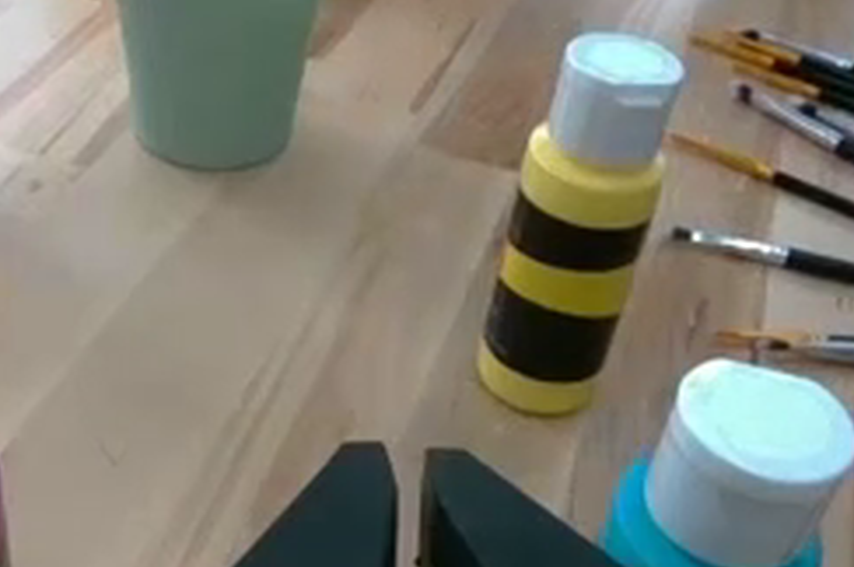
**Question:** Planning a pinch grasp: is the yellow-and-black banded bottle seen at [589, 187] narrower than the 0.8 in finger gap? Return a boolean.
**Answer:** false

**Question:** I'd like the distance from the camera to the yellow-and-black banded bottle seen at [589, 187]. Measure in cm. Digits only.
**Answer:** 26.9

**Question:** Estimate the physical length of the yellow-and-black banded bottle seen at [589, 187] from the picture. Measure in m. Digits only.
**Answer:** 0.101

